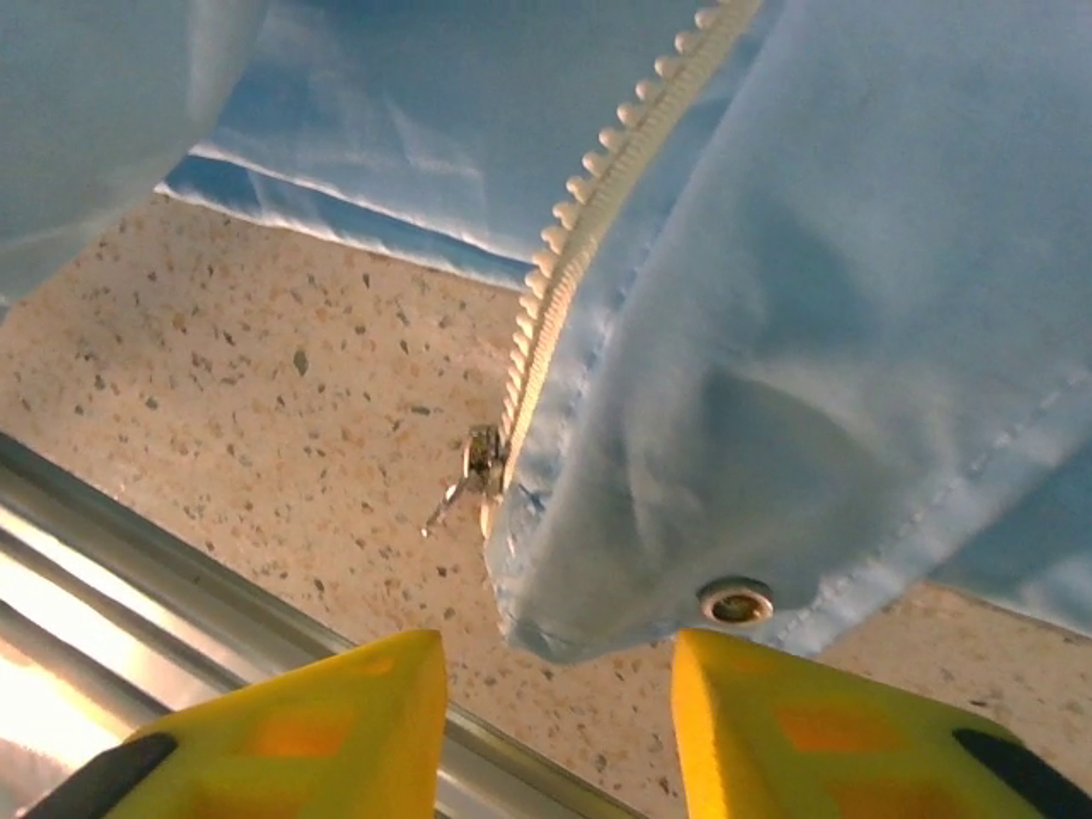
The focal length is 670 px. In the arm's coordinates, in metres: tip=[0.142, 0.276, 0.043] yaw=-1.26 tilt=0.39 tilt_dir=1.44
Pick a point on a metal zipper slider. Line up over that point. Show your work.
Metal zipper slider: pixel (483, 461)
Where the gripper would land: (621, 552)
Offset right in the image ~ -0.027 m
Offset up in the image ~ 0.015 m
Image right, in the arm's axes = (cos(yaw), sin(yaw)) = (cos(-1.26), sin(-1.26)) = (0.306, -0.952)
Image up, in the arm's axes = (-sin(yaw), cos(yaw)) = (0.952, 0.306)
Move = offset right * image right + offset up * image up = -0.027 * (0.306, -0.952) + 0.015 * (0.952, 0.306) = (0.006, 0.030) m
Target = tip + move = (0.142, 0.276) + (0.006, 0.030) = (0.148, 0.306) m
Length of the move = sqrt(0.006**2 + 0.030**2) = 0.031 m
Already lined up (within 0.02 m)? 0.031 >= 0.02, so no
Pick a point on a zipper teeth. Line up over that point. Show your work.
Zipper teeth: pixel (574, 238)
Where the gripper would land: (621, 552)
Offset right in the image ~ -0.001 m
Offset up in the image ~ 0.057 m
Image right, in the arm's axes = (cos(yaw), sin(yaw)) = (cos(-1.26), sin(-1.26)) = (0.306, -0.952)
Image up, in the arm's axes = (-sin(yaw), cos(yaw)) = (0.952, 0.306)
Move = offset right * image right + offset up * image up = -0.001 * (0.306, -0.952) + 0.057 * (0.952, 0.306) = (0.054, 0.018) m
Target = tip + move = (0.142, 0.276) + (0.054, 0.018) = (0.196, 0.294) m
Length of the move = sqrt(0.054**2 + 0.018**2) = 0.057 m
Already lined up (within 0.02 m)? 0.057 >= 0.02, so no
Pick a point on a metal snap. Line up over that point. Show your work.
Metal snap: pixel (734, 601)
Where the gripper would land: (621, 552)
Offset right in the image ~ 0.022 m
Offset up in the image ~ 0.003 m
Image right, in the arm's axes = (cos(yaw), sin(yaw)) = (cos(-1.26), sin(-1.26)) = (0.306, -0.952)
Image up, in the arm's axes = (-sin(yaw), cos(yaw)) = (0.952, 0.306)
Move = offset right * image right + offset up * image up = 0.022 * (0.306, -0.952) + 0.003 * (0.952, 0.306) = (0.010, -0.020) m
Target = tip + move = (0.142, 0.276) + (0.010, -0.020) = (0.152, 0.256) m
Length of the move = sqrt(0.010**2 + (-0.020)**2) = 0.022 m
Already lined up (within 0.02 m)? 0.022 >= 0.02, so no
